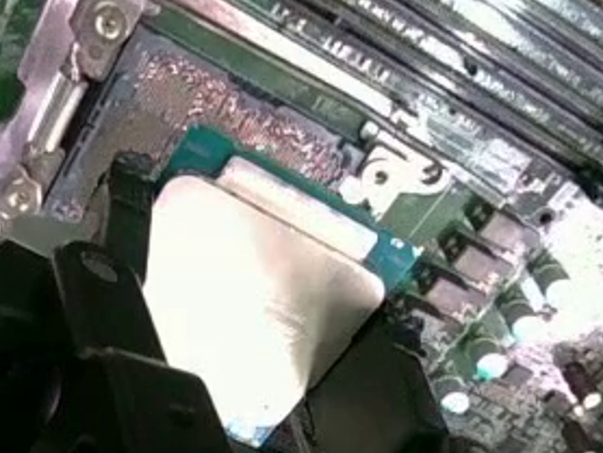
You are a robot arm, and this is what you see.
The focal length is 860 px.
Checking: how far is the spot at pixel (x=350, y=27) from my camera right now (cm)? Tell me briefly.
The estimated depth of the spot at pixel (x=350, y=27) from the camera is 19.2 centimetres.
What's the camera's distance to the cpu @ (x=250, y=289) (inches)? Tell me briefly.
The depth of the cpu @ (x=250, y=289) is 5.8 inches.
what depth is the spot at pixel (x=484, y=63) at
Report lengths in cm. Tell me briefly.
The camera is separated from the spot at pixel (x=484, y=63) by 19.8 centimetres.
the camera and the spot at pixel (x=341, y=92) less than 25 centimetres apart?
Yep
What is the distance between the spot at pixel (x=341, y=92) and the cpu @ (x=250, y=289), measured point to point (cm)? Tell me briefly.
From the spot at pixel (x=341, y=92) to the cpu @ (x=250, y=289) it is 6.8 centimetres.
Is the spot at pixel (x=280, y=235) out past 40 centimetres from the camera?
Nope
